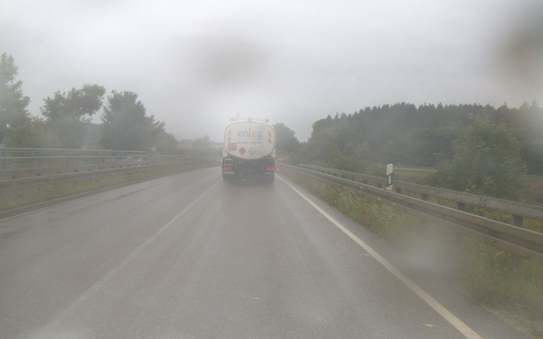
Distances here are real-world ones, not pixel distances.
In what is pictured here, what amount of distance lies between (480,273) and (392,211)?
543cm

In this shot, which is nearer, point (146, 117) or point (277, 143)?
point (277, 143)

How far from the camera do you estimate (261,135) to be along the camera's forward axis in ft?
89.6

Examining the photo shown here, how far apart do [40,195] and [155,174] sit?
18732 mm

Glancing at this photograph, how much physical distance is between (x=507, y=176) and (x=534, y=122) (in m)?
15.9

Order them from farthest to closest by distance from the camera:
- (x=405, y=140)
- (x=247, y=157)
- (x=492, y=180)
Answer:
1. (x=247, y=157)
2. (x=492, y=180)
3. (x=405, y=140)

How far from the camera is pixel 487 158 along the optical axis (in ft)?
70.5

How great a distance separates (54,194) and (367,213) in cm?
953

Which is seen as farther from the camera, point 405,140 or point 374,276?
point 405,140

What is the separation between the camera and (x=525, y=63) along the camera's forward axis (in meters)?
5.93

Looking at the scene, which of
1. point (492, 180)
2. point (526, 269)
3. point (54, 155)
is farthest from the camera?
point (54, 155)

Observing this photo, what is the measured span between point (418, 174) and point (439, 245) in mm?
4960

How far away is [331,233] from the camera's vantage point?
11.4 m

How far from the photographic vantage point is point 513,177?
21956 mm

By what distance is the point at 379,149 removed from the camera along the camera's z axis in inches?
525

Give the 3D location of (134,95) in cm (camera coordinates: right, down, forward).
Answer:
(-1383, -711, 6043)

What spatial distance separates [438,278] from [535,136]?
2.22 metres

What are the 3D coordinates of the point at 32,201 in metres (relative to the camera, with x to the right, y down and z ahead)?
(-6.35, 0.81, 15.99)

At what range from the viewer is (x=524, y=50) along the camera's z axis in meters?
5.95

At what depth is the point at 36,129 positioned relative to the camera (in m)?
34.7

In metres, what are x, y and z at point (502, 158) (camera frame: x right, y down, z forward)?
(8.01, -0.38, 20.91)

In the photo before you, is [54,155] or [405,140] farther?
[54,155]

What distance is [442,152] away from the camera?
76.4 feet
